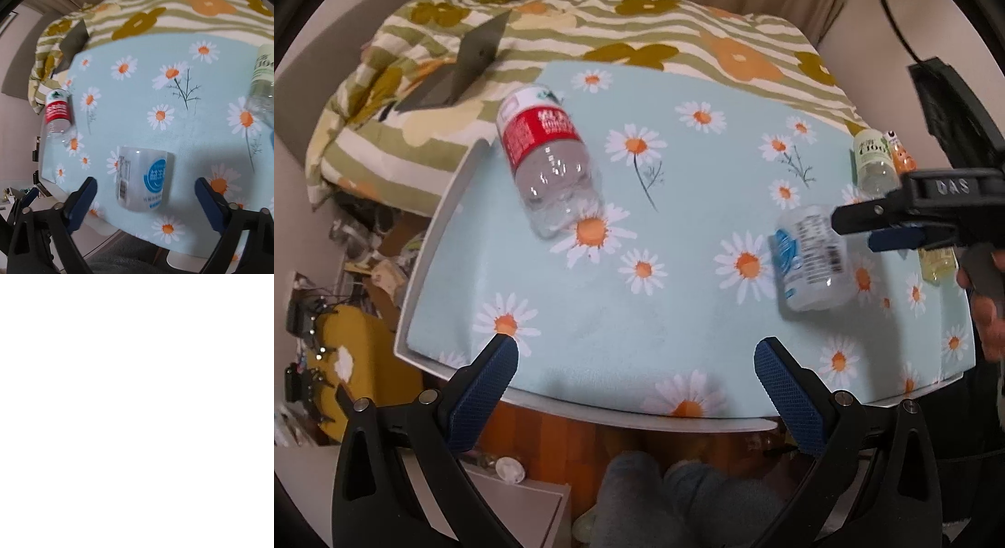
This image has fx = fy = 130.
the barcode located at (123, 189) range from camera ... 139 millimetres
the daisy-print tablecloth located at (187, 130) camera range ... 171 millimetres
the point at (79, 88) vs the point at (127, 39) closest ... the point at (127, 39)
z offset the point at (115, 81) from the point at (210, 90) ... 76 millimetres
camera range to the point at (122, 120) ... 219 millimetres
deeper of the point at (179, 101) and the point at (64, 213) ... the point at (179, 101)
